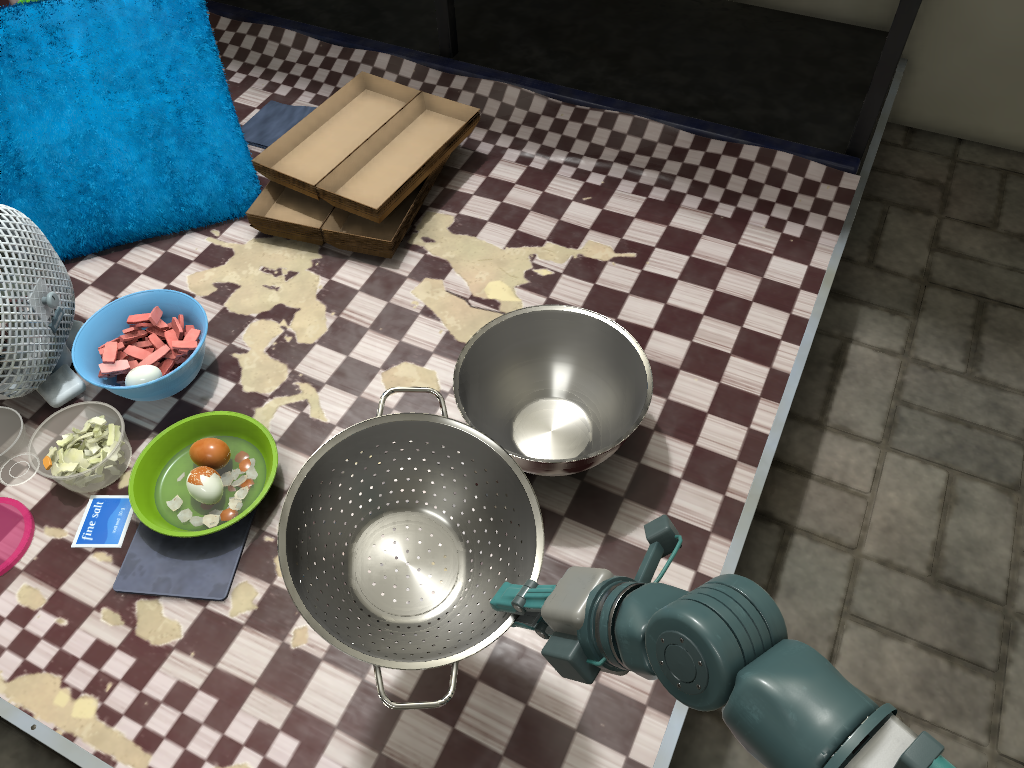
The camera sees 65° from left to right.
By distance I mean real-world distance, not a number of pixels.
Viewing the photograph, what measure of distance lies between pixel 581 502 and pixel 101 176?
3.195 ft

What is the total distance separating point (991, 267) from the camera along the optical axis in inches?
59.84

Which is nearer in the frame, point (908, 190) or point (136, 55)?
point (136, 55)

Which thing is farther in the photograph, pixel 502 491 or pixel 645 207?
pixel 645 207

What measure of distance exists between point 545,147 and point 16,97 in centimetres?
90.7

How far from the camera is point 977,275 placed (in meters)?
1.508

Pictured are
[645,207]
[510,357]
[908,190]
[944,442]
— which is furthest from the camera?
[908,190]

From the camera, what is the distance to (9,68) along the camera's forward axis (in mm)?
1307

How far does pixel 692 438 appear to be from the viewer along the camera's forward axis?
112.1 cm

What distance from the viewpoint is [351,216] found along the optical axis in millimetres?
1390

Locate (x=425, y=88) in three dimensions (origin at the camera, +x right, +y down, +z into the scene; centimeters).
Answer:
(-17.7, -60.4, 163.0)

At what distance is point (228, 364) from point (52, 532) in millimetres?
333

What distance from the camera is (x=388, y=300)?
4.274ft

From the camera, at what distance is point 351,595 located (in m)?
0.782

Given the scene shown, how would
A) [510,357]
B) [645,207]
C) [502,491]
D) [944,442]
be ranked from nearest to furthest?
1. [502,491]
2. [510,357]
3. [944,442]
4. [645,207]

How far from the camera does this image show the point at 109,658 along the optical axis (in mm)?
953

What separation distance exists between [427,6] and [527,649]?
1452 millimetres

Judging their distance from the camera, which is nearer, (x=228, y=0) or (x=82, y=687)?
(x=82, y=687)

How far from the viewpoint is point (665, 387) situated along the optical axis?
1.178 meters

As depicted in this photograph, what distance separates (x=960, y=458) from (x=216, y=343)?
1.191 m

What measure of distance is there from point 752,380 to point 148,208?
1043 mm

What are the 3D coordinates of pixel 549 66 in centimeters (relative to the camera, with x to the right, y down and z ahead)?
(7.6, -64.8, 162.5)

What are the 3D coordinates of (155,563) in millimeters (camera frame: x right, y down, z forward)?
(-456, 230, 1020)
